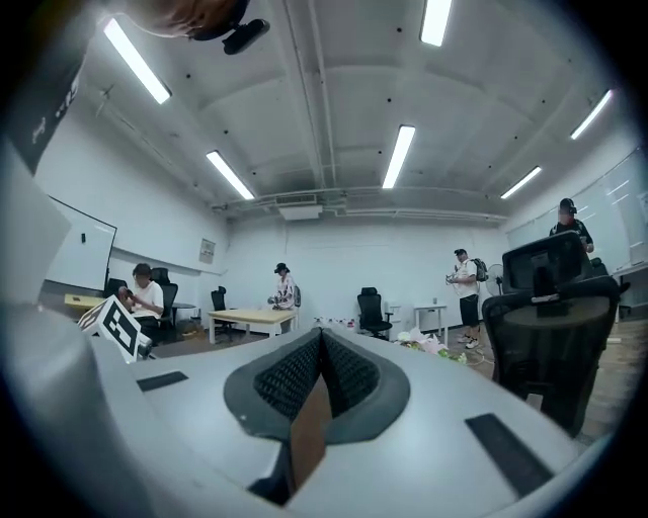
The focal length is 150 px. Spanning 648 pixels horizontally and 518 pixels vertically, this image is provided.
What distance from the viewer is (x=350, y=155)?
270.2 cm

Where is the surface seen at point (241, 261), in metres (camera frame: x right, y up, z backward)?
(-2.228, -0.150, -3.803)

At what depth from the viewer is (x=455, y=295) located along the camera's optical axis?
2.966 m

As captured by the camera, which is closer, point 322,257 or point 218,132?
point 218,132

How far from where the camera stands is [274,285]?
353.3 centimetres

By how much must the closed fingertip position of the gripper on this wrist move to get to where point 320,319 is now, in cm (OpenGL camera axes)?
(-8.5, -131.2, -304.7)

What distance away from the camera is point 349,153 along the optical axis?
2.657m

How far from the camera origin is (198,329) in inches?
98.12

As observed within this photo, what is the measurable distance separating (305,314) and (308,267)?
1.067 m

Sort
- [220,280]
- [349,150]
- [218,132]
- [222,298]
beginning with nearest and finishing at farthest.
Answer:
[218,132] < [349,150] < [222,298] < [220,280]

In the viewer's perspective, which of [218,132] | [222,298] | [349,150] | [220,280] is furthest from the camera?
[220,280]

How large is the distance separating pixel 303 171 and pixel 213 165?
1844mm

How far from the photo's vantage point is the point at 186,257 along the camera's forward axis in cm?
263.6

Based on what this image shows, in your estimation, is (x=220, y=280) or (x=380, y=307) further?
(x=220, y=280)

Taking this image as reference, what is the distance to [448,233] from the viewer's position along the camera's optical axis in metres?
3.370

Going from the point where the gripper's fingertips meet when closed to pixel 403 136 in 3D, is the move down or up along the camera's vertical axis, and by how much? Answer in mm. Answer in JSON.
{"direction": "up", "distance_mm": 1530}

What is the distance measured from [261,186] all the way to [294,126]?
170.9cm

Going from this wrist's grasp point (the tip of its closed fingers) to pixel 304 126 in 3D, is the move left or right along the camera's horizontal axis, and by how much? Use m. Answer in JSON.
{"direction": "left", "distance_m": 0.302}

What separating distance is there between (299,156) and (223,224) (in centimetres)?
281.4

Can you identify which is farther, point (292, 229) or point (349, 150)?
point (292, 229)

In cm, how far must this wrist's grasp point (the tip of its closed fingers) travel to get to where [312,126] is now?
266.5

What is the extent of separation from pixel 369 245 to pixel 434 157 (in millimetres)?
2522

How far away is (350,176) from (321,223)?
1333 mm

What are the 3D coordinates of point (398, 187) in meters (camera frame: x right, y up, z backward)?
(1.452, 1.349, -2.705)

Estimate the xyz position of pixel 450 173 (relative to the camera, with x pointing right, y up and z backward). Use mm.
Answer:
(3130, 2064, -2913)

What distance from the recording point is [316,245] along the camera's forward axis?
3690mm

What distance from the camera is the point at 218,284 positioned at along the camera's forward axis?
142.11 inches
